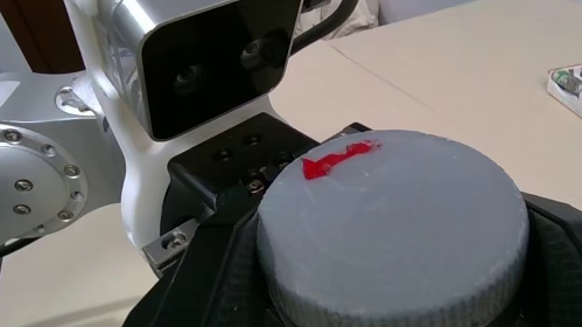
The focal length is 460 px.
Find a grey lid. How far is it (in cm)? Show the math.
Pixel: (388, 221)
Edges: (258, 242), (526, 242)
Apparent span = 526 - 258 = 268 px
Real span ≈ 4.6 cm
Distance from the camera = focal length × real span / apparent span = 460 × 4.6 / 268 = 7.9 cm
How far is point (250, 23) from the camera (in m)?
0.105
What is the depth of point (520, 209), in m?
0.080
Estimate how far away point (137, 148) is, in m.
0.127
